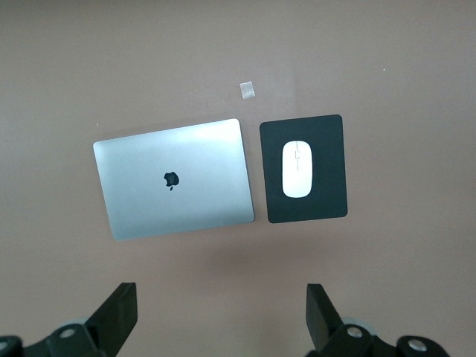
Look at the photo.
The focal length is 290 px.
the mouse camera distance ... 580 mm
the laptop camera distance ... 582 mm
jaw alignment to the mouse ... right: 125 mm; up: 51 mm
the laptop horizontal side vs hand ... left
